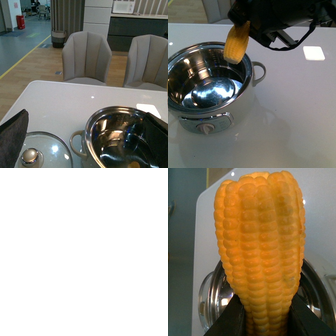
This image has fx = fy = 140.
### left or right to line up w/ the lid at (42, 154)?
Left.

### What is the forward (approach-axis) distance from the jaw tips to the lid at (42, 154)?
19.5 cm.

